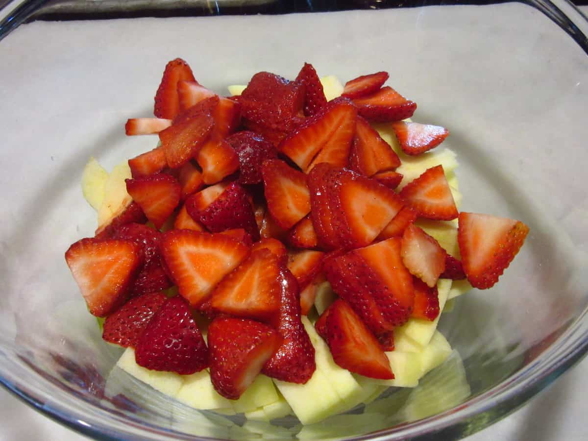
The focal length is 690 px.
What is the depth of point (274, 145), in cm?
28.5
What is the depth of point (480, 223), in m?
0.26
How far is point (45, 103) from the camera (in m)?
0.34
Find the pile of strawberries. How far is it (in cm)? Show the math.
Pixel: (277, 232)
Edge pixels: (68, 263), (524, 224)
Apparent span = √((524 − 68)² + (263 − 224)²) = 458 px
True span ≈ 17.0 cm
Depth = focal length × true span ÷ apparent span = 690 × 17.0 ÷ 458 = 25.6 cm
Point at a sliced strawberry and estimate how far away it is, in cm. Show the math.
Pixel: (293, 337)
Edge pixels: (288, 270), (293, 382)
Apparent span = √((293 − 288)² + (382 − 270)²) = 112 px
True span ≈ 3.8 cm
Depth = focal length × true span ÷ apparent span = 690 × 3.8 ÷ 112 = 23.4 cm
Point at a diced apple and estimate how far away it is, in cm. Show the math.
Pixel: (335, 371)
Edge pixels: (302, 317), (357, 404)
Apparent span = √((357 − 302)² + (404 − 317)²) = 103 px
True span ≈ 3.6 cm
Depth = focal length × true span ÷ apparent span = 690 × 3.6 ÷ 103 = 24.1 cm
